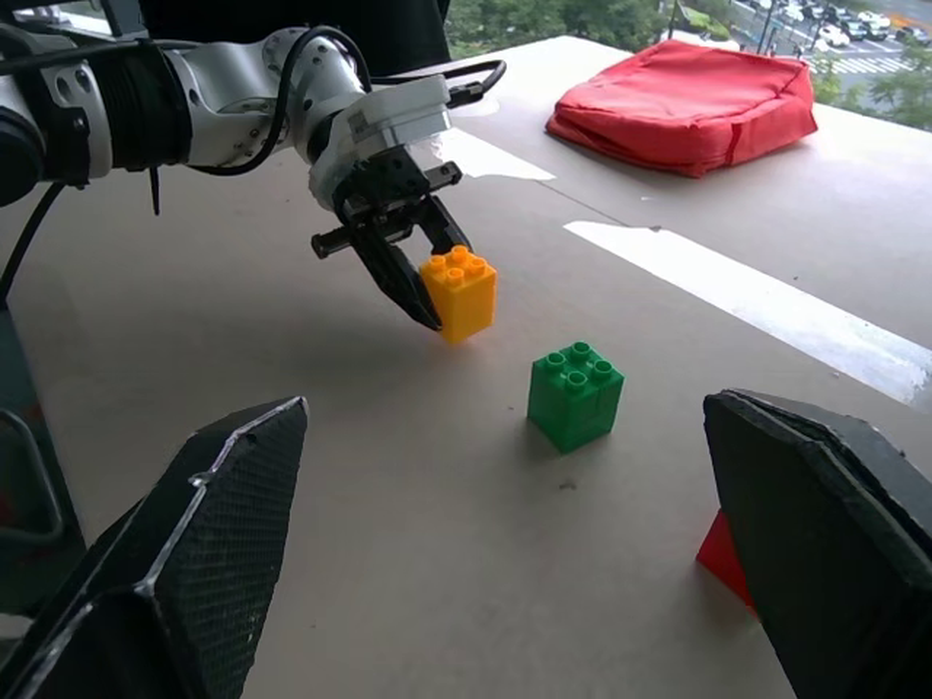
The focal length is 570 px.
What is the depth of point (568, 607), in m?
0.211
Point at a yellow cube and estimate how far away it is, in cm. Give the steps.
Position in the image: (459, 291)
Edges: (450, 252), (480, 331)
Span in pixels = √((480 − 450)² + (331 − 252)²) = 85 px
Real span ≈ 4.6 cm
Distance from the camera = focal length × real span / span in pixels = 570 × 4.6 / 85 = 30.8 cm
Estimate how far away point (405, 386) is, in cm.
30.1
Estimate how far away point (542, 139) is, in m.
0.557
